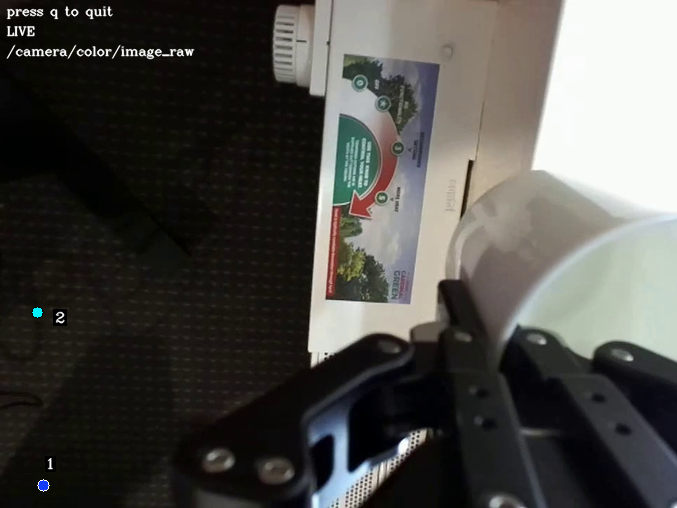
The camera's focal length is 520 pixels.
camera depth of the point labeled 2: 109 cm
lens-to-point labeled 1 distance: 122 cm
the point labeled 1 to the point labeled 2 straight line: 42 cm
